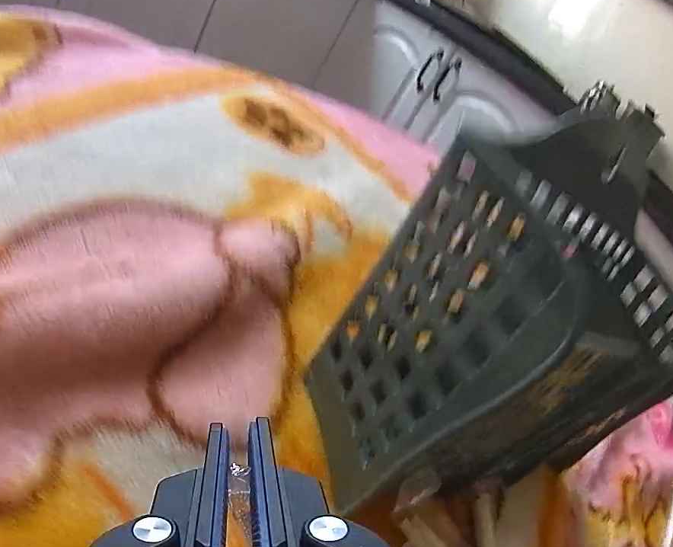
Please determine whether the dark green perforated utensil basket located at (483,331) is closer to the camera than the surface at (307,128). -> yes
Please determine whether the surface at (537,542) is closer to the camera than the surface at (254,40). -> yes
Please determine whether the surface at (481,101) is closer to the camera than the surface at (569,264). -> no
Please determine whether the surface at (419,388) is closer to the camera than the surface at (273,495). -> no
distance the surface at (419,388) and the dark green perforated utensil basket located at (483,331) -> I'd say 3.0cm.
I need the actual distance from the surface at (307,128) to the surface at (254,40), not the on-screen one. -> approx 103.1cm
